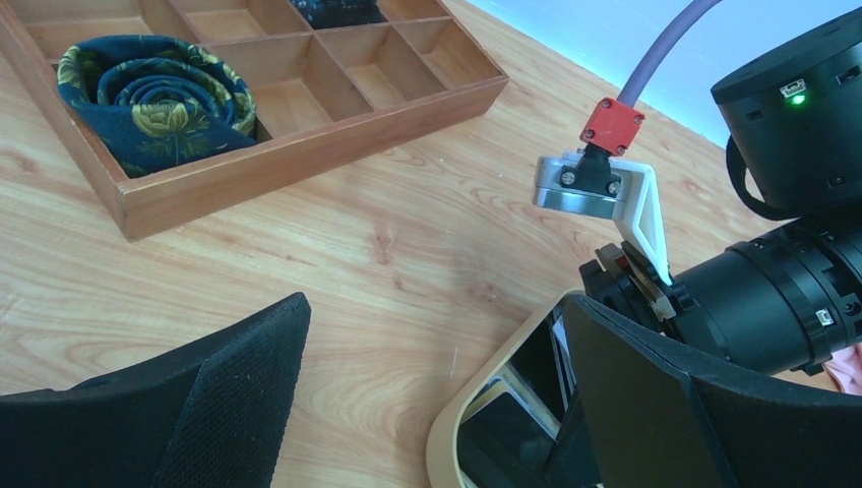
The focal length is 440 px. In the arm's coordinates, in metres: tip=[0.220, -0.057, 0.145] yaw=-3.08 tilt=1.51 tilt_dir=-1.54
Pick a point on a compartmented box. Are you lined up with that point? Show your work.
Compartmented box: at (343, 96)
Going straight down, the gripper lands at: (330, 406)
Error right in the picture ≈ -0.037 m (measured parallel to the ground, though from here the point appears right of the landing spot)
Error up in the picture ≈ 0.220 m
Picture right, in the arm's axes = (cos(yaw), sin(yaw)) = (cos(-3.08), sin(-3.08)) = (-0.998, -0.062)
Picture up, in the arm's axes = (-sin(yaw), cos(yaw)) = (0.062, -0.998)
Move = error right × picture right + error up × picture up = -0.037 × (-0.998, -0.062) + 0.220 × (0.062, -0.998) = (0.051, -0.217) m
Target = tip + move = (0.220, -0.057) + (0.051, -0.217) = (0.271, -0.274) m
Length of the move = √(0.051² + (-0.217)²) = 0.223 m
Lined up (within 0.02 m)? 0.223 ≥ 0.02, so no
